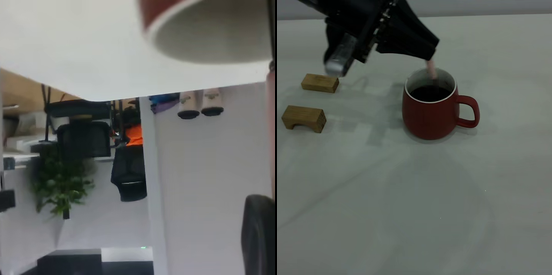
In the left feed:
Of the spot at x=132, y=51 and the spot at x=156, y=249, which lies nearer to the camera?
The spot at x=132, y=51
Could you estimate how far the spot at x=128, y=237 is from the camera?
374.2 cm
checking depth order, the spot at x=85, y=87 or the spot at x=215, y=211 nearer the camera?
The spot at x=85, y=87
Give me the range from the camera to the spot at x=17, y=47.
39.9 cm
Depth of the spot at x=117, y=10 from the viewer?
31.4 cm
